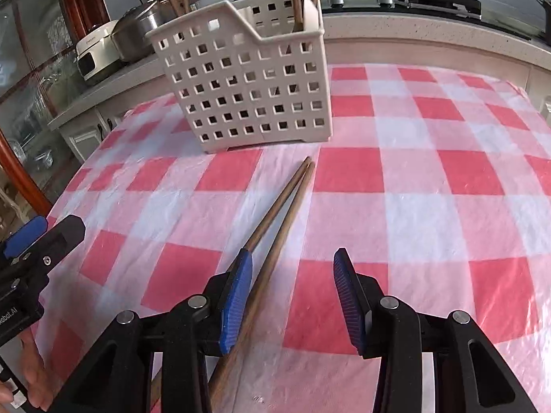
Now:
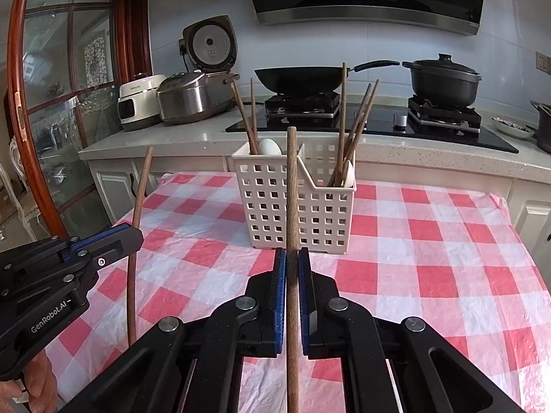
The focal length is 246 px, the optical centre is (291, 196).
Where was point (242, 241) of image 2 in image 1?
[193, 150]
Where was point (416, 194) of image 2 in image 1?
[418, 74]
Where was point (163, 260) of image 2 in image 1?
[107, 197]
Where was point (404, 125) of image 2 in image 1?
[390, 2]
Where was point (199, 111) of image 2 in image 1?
hidden
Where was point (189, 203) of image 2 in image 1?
[144, 129]
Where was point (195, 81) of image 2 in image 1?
[148, 9]
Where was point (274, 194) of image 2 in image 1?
[209, 66]
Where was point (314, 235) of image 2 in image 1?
[279, 116]
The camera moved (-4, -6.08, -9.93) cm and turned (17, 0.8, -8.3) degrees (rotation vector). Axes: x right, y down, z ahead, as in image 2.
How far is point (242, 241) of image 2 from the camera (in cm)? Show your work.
Match in image 1: (193, 150)
Lens distortion: too large to triangulate
Depth ≈ 38.0 cm
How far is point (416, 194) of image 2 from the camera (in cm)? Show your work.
Match in image 1: (418, 74)
Lens distortion: too large to triangulate
Depth ≈ 46.8 cm
